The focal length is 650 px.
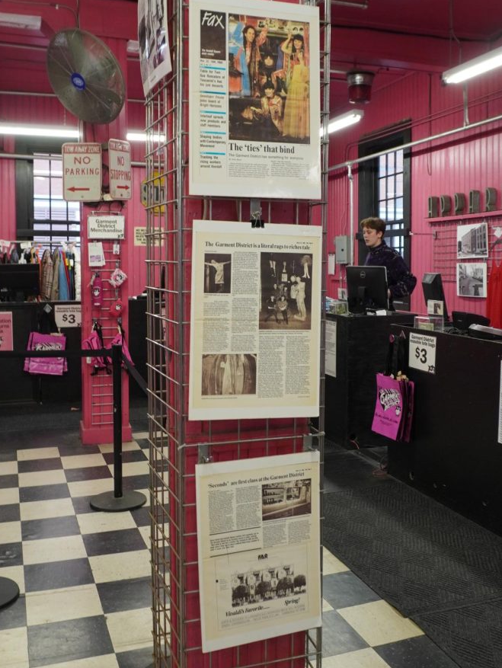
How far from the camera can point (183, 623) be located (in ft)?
5.23

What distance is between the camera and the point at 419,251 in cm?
810

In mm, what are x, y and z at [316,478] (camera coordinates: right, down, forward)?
(170, 373, 1700)

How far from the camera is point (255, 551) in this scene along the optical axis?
1.64 metres

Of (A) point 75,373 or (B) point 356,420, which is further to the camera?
(A) point 75,373

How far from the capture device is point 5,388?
22.3 feet

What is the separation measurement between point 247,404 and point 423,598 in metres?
1.72

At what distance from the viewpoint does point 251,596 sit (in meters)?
1.65

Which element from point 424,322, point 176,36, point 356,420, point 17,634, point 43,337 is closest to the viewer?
point 176,36

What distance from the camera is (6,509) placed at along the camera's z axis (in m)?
3.95

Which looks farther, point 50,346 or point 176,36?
point 50,346

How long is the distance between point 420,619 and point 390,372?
1.75 m

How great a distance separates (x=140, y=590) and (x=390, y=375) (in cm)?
199

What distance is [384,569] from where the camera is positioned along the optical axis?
3073 millimetres

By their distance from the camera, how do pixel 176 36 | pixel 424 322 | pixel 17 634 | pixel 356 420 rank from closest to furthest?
pixel 176 36
pixel 17 634
pixel 424 322
pixel 356 420

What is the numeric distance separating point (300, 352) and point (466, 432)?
2.26 m

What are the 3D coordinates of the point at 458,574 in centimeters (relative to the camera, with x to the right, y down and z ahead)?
(95, 110, 301)

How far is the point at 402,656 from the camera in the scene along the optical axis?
2397mm

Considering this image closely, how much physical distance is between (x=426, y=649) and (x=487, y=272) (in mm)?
5055

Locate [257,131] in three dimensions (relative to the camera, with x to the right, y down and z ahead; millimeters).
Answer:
(14, -476, 1511)

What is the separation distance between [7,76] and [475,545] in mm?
8743

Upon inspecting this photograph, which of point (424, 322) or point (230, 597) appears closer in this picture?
point (230, 597)

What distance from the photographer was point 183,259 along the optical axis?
1576 millimetres
